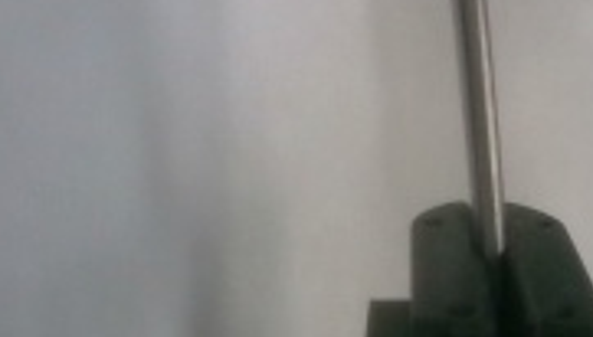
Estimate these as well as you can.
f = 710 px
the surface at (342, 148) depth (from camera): 15.2cm
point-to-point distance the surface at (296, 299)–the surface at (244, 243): 1.5cm
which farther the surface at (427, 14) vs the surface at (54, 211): The surface at (427, 14)
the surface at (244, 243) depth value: 13.9cm
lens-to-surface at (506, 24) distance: 18.1cm
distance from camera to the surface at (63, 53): 13.3cm
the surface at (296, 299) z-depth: 14.1cm
